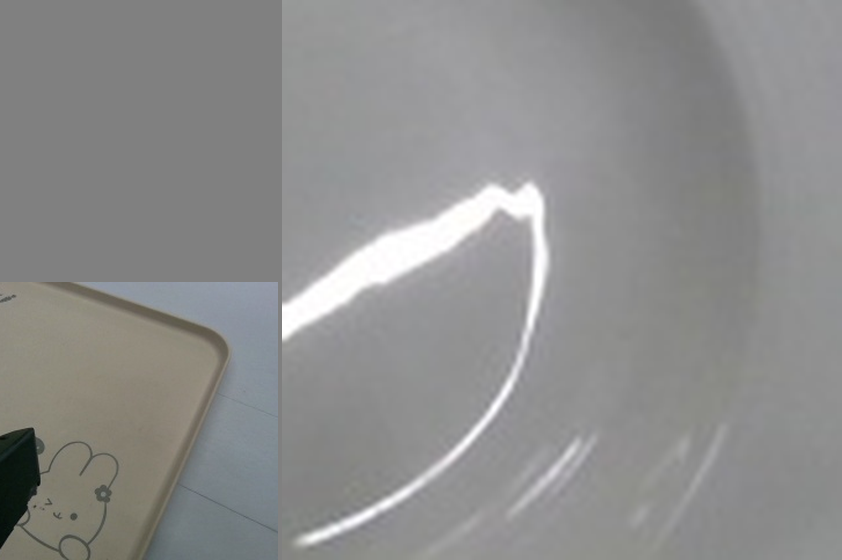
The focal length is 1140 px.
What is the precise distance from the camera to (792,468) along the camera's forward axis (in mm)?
142

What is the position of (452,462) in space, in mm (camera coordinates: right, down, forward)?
(-15, 25, 153)

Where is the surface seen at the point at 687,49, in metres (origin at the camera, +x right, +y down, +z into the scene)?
(0.018, -0.034, 0.171)

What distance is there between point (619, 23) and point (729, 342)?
55 mm

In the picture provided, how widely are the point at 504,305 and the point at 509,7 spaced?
5.0cm

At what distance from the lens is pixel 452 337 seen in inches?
6.32

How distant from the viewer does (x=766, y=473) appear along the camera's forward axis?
142mm

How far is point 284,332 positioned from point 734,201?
0.214 ft

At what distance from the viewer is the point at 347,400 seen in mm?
154

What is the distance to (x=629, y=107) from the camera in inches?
6.85

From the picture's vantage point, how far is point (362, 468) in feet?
0.49

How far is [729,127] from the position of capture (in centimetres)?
16.5

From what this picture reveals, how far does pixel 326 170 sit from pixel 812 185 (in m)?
0.07

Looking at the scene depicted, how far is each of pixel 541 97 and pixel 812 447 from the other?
69 mm

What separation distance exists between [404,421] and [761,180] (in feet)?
0.20

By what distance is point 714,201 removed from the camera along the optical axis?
164mm

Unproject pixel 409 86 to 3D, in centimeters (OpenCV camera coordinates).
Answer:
(-2.4, -3.0, 17.5)

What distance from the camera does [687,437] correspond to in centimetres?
14.8
